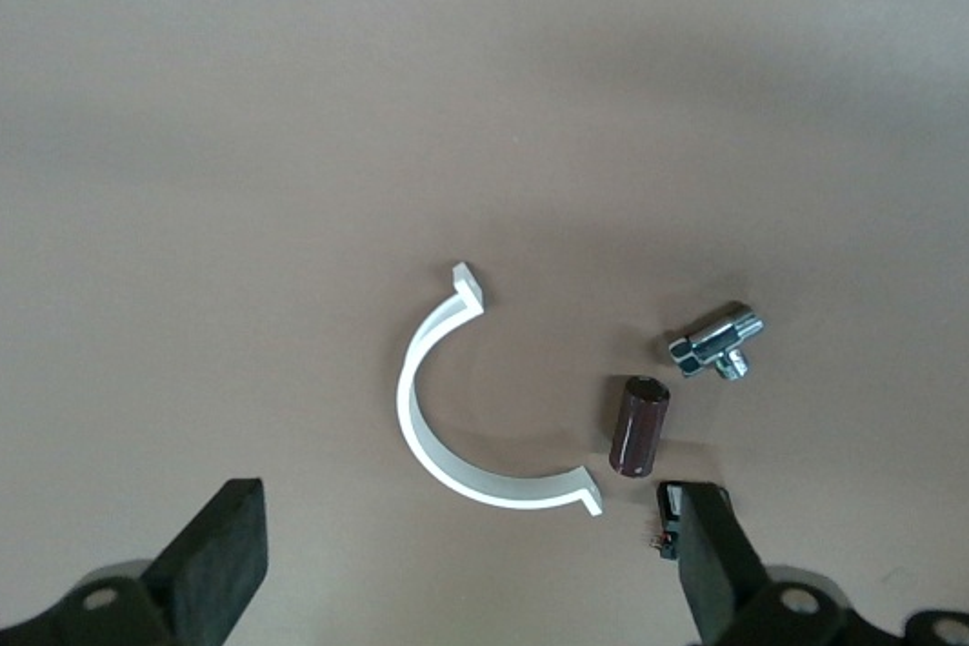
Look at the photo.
### I need to know whether the white curved clamp is less than 0.72 meters from the hand's fingertips. Return a boolean.
true

